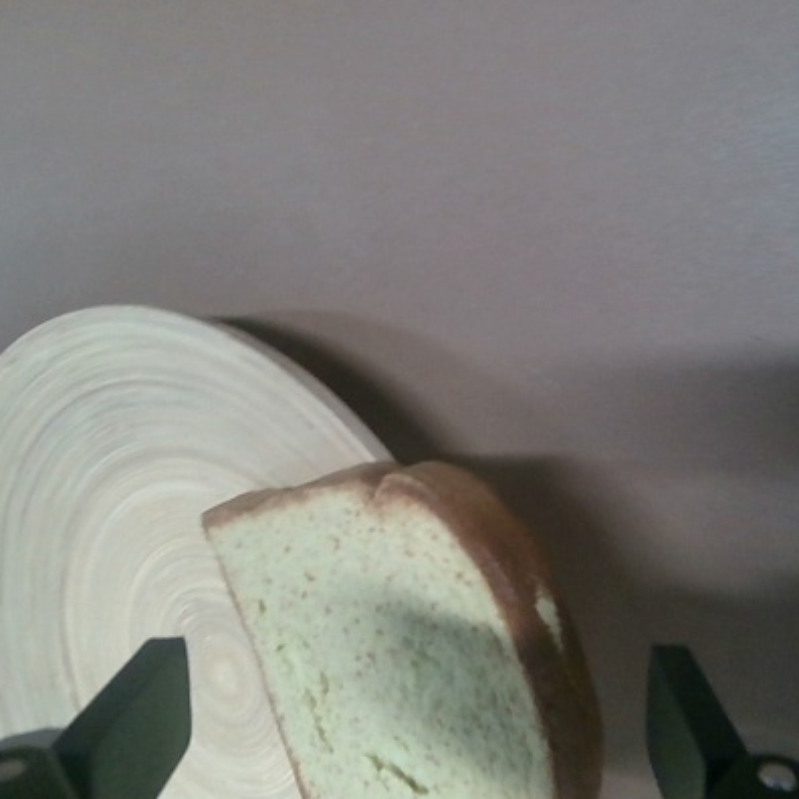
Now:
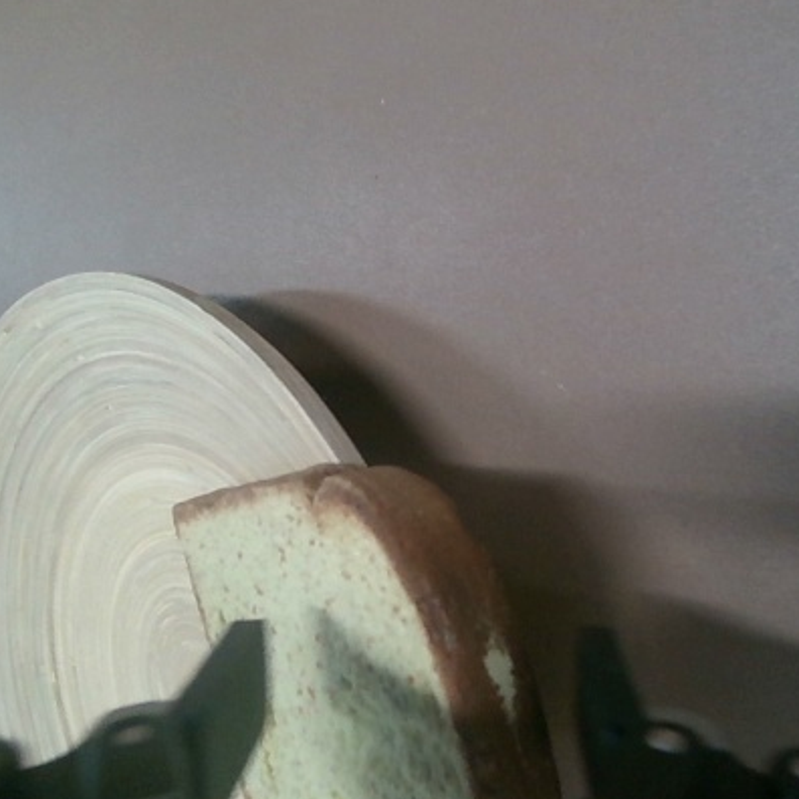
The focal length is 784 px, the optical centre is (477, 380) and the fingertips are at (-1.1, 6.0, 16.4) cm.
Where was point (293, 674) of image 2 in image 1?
[350, 644]
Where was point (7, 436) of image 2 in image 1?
[8, 464]
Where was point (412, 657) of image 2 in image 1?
[476, 611]
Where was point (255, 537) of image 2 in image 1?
[306, 532]
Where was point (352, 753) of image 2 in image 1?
[415, 700]
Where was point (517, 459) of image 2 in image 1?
[514, 444]
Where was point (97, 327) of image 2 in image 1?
[107, 356]
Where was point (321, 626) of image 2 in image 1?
[383, 598]
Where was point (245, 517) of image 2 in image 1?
[293, 515]
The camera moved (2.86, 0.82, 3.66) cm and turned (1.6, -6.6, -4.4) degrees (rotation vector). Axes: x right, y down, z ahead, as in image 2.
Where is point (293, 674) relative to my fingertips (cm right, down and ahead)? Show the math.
Match in image 1: (350, 644)
Lens distortion: small
Without the rotation = (350, 644) rotated by (-1.6, 6.6, 4.4) degrees = (420, 658)
Parallax in x = 420 - 293 = 127 px
Pixels from centre = 420 - 477 = -57 px
Depth = (focal length × move right - pixels from centre × move ahead) / parallax = (784 × 2.86 - (-57) × 3.66) / 127 = (2242.24 - (-208.62)) / 127 = 2450.86 / 127 = 19.3 cm
Right of the camera = (x - centre x) × depth / focal length = (293 - 477) × 19.3 / 784 = -4.5 cm
Down from the camera = (y - centre y) × depth / focal length = (674 - 380) × 19.3 / 784 = 7.2 cm
From the fingertips = (right, down, depth) - fingertips = (-4.5, 7.2, 19.3) - (-1.1, 6.0, 16.4) = (-3.4, 1.2, 2.9) cm
Would closing now pinch that exact spot? no
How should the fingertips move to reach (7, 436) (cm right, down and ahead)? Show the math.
Match in image 1: (8, 464)
Lens distortion: small
Without the rotation = (8, 464) rotated by (-1.6, 6.6, 4.4) degrees = (117, 450)
Parallax in x = 117 - 7 = 110 px
Pixels from centre = 117 - 477 = -360 px
Depth = (focal length × move right - pixels from centre × move ahead) / parallax = (784 × 2.86 - (-360) × 3.66) / 110 = (2242.24 - (-1317.6)) / 110 = 3559.84 / 110 = 32.4 cm
Right of the camera ≈ -19.7 cm
Down from the camera ≈ 2.4 cm
From the fingertips = (right, down, depth) - fingertips = (-19.7, 2.4, 32.4) - (-1.1, 6.0, 16.4) = (-18.6, -3.6, 16.0) cm
Would closing now pinch that exact spot? no
